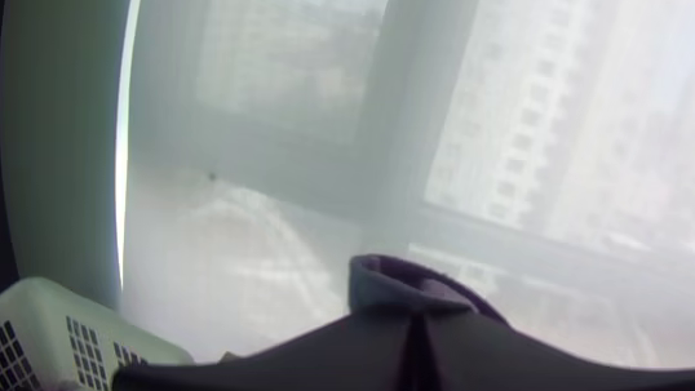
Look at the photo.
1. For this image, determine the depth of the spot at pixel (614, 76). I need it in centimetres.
57.1 cm
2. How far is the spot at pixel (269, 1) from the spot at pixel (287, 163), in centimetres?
27.3 cm
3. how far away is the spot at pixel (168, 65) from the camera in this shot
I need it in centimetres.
75.9 cm
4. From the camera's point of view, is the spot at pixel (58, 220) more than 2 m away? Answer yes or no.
no
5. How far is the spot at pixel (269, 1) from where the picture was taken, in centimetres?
67.8 cm
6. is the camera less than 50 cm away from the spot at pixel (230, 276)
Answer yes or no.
no
